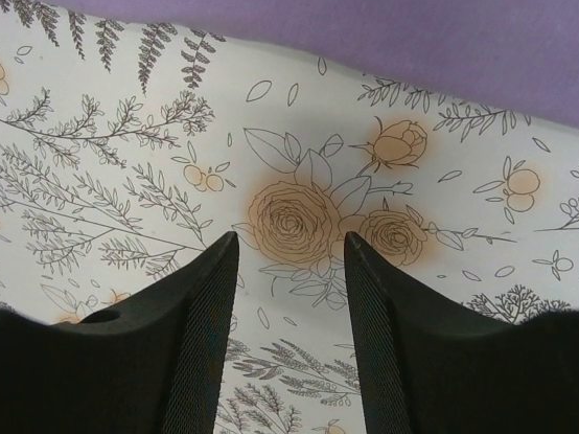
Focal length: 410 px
Does the end effector have to travel left to line up with the purple fabric near (508, 20)?
no
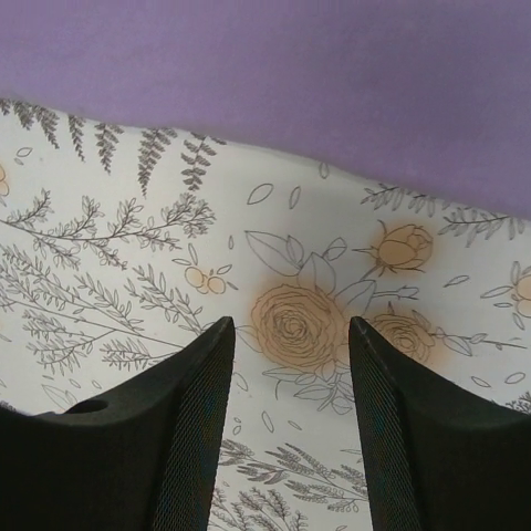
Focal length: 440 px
Does the end effector have to travel left to line up with the purple fabric near (507, 105)?
no
